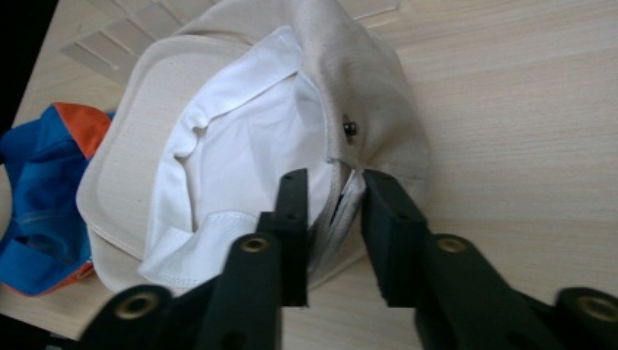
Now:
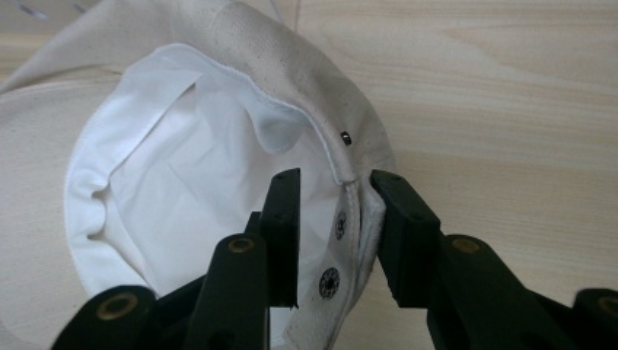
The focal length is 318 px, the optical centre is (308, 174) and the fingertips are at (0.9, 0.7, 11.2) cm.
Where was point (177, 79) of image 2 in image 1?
[286, 62]
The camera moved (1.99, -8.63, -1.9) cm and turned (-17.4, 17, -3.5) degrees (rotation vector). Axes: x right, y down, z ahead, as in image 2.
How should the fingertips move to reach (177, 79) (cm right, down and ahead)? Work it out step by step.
Match in image 1: (286, 62)
Lens distortion: small
With the camera's turn undone = (286, 62) rotated by (17.4, -17, 3.5) degrees = (184, -84)
Parallax in y = -84 − 79 = -163 px
Pixels from centre = -84 − 174 = -258 px
Depth = (focal length × move down − pixels from centre × move ahead) / parallax = (318 × (-8.63) − (-258) × (-1.9)) / (-163) = (-2744.34 − 490.2) / (-163) = -3234.54 / (-163) = 19.8 cm
Right of the camera = (x − centre x) × depth / focal length = (177 − 308) × 19.8 / 318 = -8.2 cm
Down from the camera = (y − centre y) × depth / focal length = (79 − 174) × 19.8 / 318 = -5.9 cm
Offset = (right, down, depth) − fingertips = (-8.2, -5.9, 19.8) − (0.9, 0.7, 11.2) = (-9.1, -6.6, 8.6) cm
Between the fingers? no
